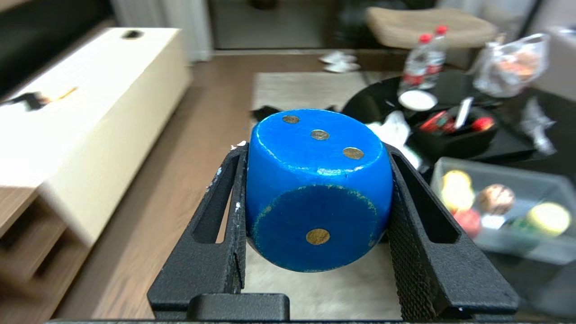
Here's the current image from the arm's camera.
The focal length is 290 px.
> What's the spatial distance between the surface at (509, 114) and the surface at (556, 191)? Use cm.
approximately 42.5cm
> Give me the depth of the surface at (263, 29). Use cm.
approximately 236.3cm
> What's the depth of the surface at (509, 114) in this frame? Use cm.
approximately 95.3cm
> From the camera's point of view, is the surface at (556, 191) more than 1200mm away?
no
